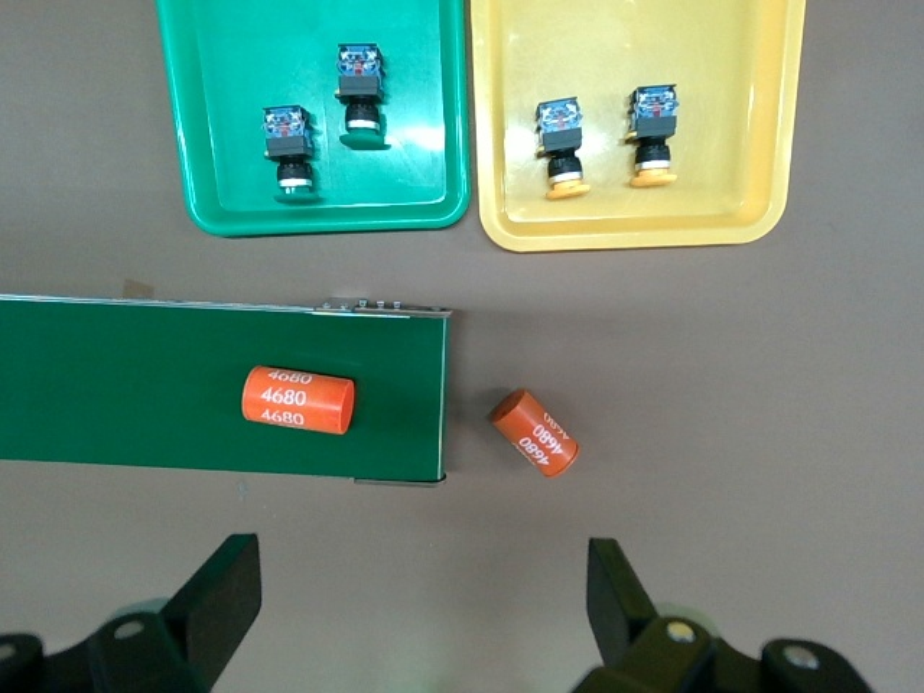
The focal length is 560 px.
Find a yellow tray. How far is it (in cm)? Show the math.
Position in the image: (729, 51)
Edges: (477, 125), (793, 125)
Size in the image = 793 - 477 = 316 px
True size ≈ 26.5 cm
Depth = focal length * true size / size in the image = 560 * 26.5 / 316 = 47.0 cm
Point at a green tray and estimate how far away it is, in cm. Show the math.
Position in the image: (241, 57)
Edges: (174, 119), (464, 109)
Size in the image = sqrt((464 - 174)^2 + (119 - 109)^2) = 290 px
True size ≈ 25.0 cm
Depth = focal length * true size / size in the image = 560 * 25.0 / 290 = 48.3 cm
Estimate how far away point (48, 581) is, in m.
0.62
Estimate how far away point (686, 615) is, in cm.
60.8
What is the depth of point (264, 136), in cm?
49.9
